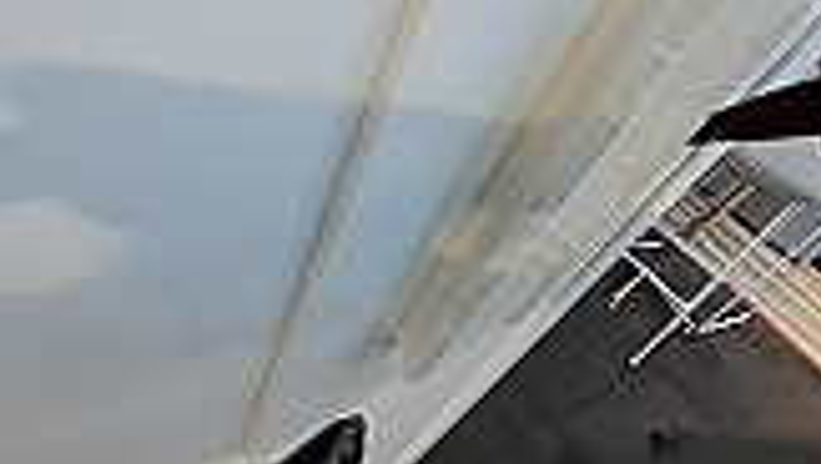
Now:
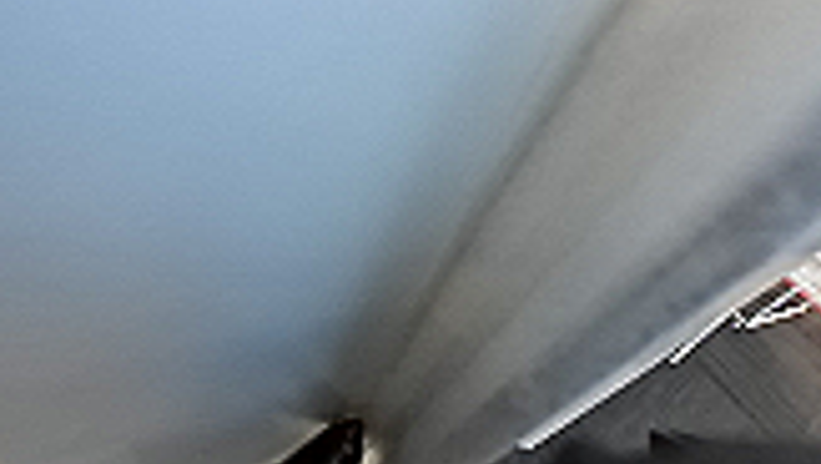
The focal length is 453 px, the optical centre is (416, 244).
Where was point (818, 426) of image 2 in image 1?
[762, 421]
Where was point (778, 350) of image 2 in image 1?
[726, 354]
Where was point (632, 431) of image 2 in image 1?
[597, 426]
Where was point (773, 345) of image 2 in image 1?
[721, 350]
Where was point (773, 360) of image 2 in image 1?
[722, 363]
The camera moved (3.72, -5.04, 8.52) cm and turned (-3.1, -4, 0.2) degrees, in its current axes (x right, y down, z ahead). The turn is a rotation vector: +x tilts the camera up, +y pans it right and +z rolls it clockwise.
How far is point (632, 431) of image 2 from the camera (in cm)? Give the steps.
Match in image 1: (597, 426)
Lens distortion: small
Without the rotation = (597, 426) rotated by (3.1, 4, -0.2) degrees = (631, 403)
Parallax in y = 403 - 431 = -28 px
Pixels from centre = 403 - 244 = 159 px
Depth = (focal length * move down - pixels from centre * move ahead) / parallax = (453 * (-5.04) - 159 * 8.52) / (-28) = (-2283.12 - 1354.68) / (-28) = -3637.8 / (-28) = 129.9 cm
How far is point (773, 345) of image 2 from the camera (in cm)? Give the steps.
Match in image 1: (721, 350)
Lens distortion: small
Without the rotation = (721, 350) rotated by (3.1, 4, -0.2) degrees = (766, 328)
Parallax in y = 328 - 345 = -17 px
Pixels from centre = 328 - 244 = 84 px
Depth = (focal length * move down - pixels from centre * move ahead) / parallax = (453 * (-5.04) - 84 * 8.52) / (-17) = (-2283.12 - 715.68) / (-17) = -2998.8 / (-17) = 176.4 cm
